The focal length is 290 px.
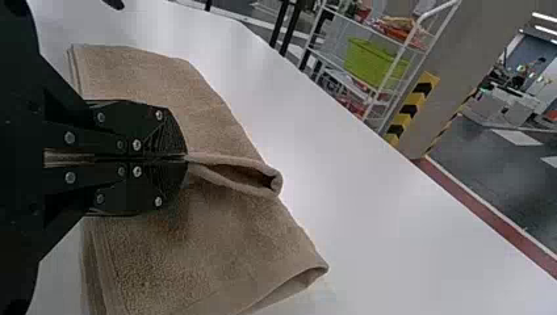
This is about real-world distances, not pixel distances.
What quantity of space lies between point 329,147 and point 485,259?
25.2 centimetres

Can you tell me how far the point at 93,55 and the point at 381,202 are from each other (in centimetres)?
42.7

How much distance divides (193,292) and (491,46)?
2805 millimetres

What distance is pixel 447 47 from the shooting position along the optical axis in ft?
6.484

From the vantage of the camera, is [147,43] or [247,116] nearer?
[247,116]

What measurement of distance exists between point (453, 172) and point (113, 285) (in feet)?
11.199

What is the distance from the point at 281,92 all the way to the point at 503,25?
238.9cm

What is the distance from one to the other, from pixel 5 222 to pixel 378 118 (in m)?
1.869

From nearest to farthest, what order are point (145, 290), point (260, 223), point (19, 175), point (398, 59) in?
1. point (19, 175)
2. point (145, 290)
3. point (260, 223)
4. point (398, 59)

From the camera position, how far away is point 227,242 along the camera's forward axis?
21.0cm

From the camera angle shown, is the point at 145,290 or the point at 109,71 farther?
the point at 109,71

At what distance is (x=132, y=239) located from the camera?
188mm

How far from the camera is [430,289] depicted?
0.279m

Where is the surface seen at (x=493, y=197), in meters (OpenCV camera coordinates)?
(2.094, 0.411, 2.811)

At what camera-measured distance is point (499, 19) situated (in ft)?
6.656

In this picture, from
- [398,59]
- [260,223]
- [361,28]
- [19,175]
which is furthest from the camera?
[361,28]

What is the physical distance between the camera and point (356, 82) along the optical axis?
7.506 ft

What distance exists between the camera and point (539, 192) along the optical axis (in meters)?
3.489

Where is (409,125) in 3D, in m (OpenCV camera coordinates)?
(1.073, -0.263, 2.414)

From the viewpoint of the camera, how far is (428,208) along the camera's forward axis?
0.410 m

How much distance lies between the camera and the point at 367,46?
5.487 ft

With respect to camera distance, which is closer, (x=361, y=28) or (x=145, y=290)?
(x=145, y=290)

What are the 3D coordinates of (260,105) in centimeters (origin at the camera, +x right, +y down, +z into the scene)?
(-3.8, -8.7, 49.1)
